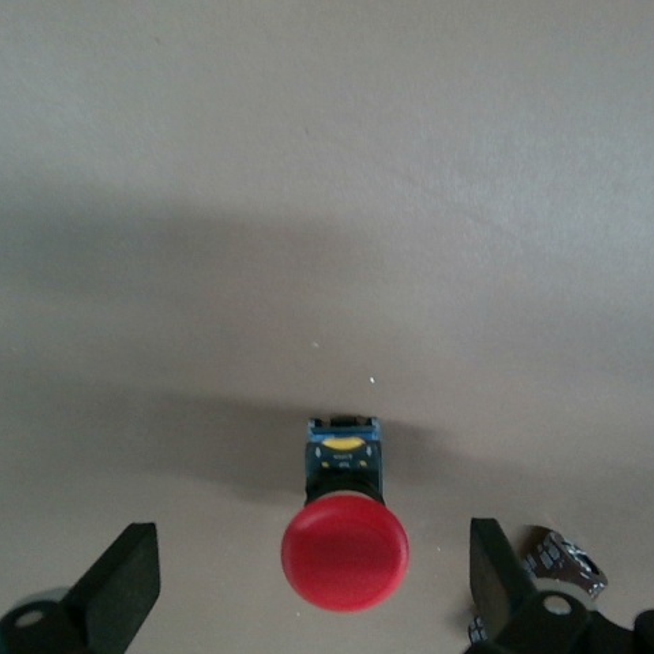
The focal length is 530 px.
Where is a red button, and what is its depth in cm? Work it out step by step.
Location: (344, 544)
Endpoints: (281, 553), (408, 553)
Apparent size = 408 - 281 = 127 px
Physical size ≈ 3.7 cm
Depth = focal length * physical size / apparent size = 530 * 3.7 / 127 = 15.4 cm
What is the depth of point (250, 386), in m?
0.220
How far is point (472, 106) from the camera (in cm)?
19.9
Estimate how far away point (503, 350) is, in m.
0.220
